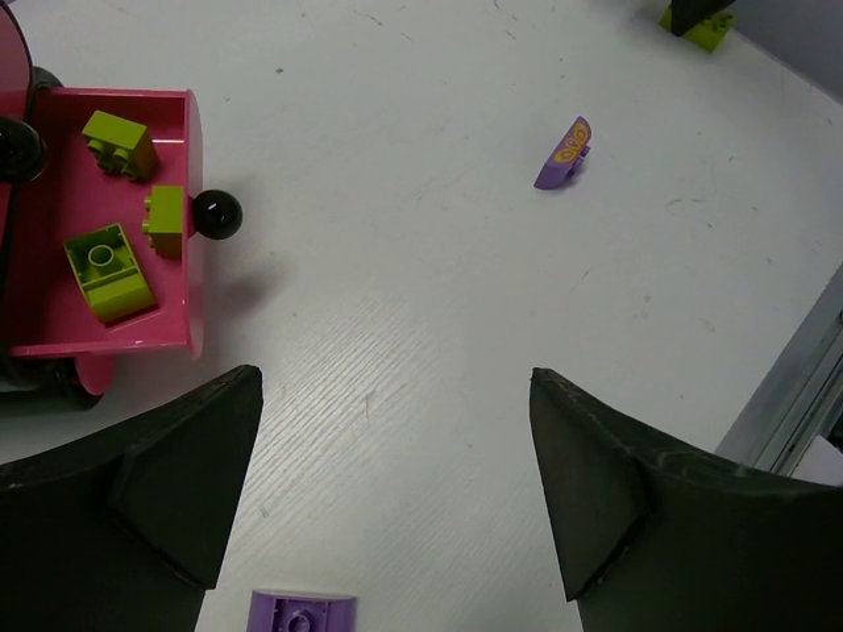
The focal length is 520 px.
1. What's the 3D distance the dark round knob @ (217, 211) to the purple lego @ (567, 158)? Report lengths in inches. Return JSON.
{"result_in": 10.8}
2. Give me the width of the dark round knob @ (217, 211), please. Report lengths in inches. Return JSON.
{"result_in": 1.1}
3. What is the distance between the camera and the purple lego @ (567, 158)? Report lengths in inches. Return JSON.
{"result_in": 16.4}
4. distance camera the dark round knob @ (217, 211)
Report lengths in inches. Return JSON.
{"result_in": 12.0}
